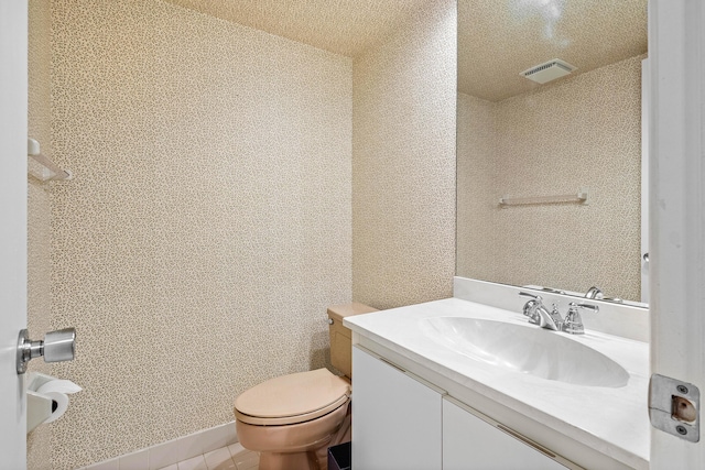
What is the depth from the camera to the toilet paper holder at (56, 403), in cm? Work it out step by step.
Edge pixels: (32, 373), (32, 431)
Real span across the view ≈ 11.9 cm
Apparent span = 431 − 373 = 58 px
Focal length ≈ 320 px
Depth = focal length × real span / apparent span = 320 × 11.9 / 58 = 65.7 cm
